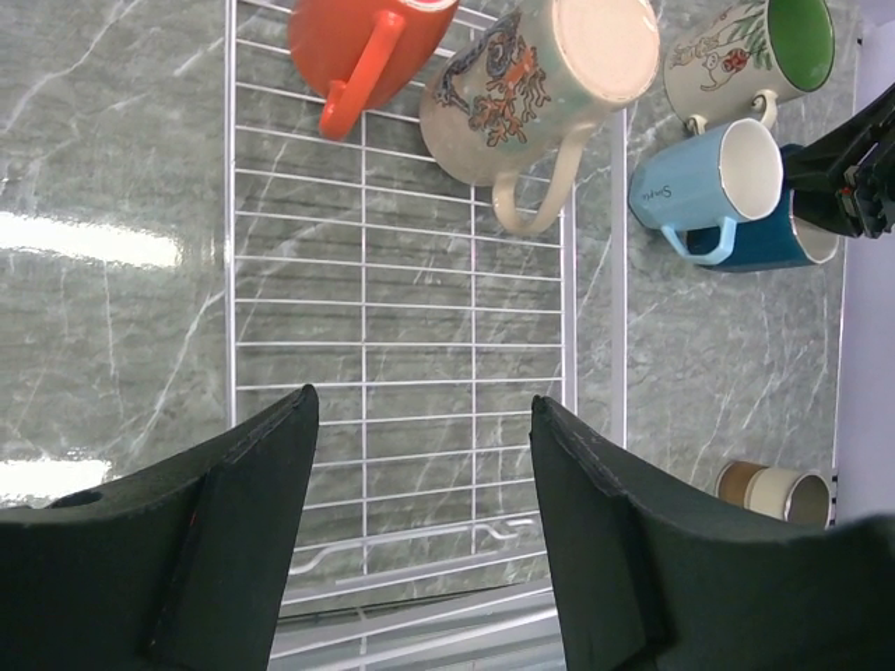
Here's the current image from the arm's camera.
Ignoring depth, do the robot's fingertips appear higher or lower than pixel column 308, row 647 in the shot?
higher

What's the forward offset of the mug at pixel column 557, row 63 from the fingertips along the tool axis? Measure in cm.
19.9

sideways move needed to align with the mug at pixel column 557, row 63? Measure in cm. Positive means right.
+5.9

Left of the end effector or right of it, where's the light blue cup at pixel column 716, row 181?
right

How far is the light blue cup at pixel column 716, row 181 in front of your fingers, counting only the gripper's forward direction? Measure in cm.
29.4

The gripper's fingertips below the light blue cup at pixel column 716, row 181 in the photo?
yes

